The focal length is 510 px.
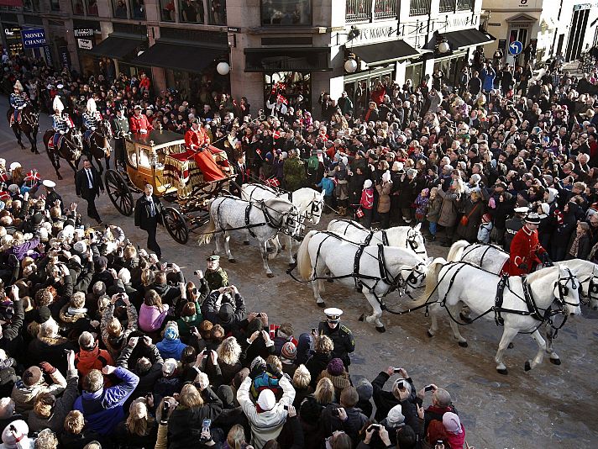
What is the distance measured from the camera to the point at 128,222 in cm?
1357

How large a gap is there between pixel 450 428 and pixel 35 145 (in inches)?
756

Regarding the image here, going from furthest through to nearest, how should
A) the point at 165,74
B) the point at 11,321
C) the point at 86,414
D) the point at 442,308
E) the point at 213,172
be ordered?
the point at 165,74
the point at 213,172
the point at 442,308
the point at 11,321
the point at 86,414

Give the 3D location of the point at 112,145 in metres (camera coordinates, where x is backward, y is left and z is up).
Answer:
(-20.11, 7.35, 3.10)

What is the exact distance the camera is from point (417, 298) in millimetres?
9839

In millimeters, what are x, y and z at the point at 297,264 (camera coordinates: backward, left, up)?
(-9899, 25, -773)

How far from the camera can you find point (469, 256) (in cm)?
898

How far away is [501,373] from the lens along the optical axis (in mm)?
7784

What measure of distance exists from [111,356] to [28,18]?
1345 inches

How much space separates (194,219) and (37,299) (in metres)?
5.79

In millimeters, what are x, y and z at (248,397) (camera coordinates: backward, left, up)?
(-5293, 527, -1790)

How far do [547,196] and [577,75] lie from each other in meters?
24.9

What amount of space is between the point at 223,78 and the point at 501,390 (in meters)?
17.8

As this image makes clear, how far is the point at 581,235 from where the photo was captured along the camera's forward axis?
9.29 m

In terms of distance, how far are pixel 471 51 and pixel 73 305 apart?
27338 millimetres

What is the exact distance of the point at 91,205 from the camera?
13.1 m

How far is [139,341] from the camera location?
6.08 metres

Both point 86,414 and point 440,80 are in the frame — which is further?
point 440,80

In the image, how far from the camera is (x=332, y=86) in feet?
66.0

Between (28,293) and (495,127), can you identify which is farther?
(495,127)

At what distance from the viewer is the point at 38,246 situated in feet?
30.1

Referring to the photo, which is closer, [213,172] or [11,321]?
[11,321]

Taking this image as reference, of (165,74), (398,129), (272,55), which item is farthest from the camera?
(165,74)
